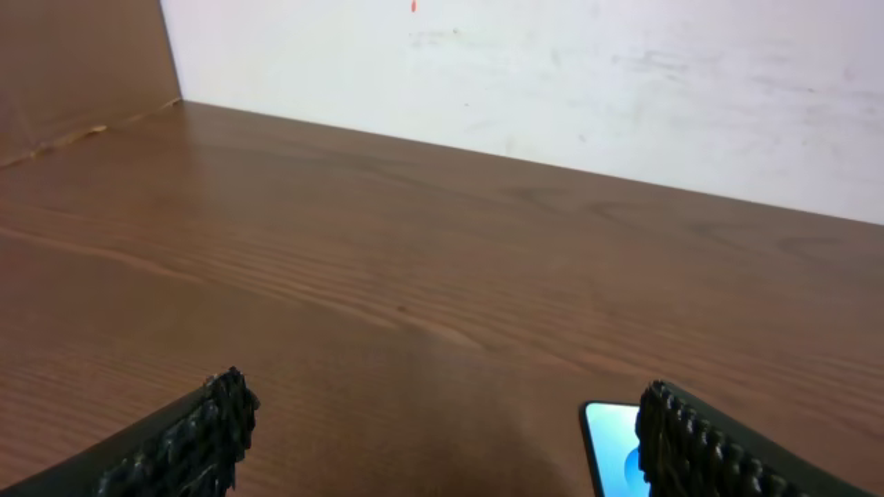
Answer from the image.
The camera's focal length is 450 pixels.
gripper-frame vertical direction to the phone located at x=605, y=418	down
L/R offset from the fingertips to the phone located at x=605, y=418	0.10 metres to the right
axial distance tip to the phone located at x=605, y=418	0.13 metres
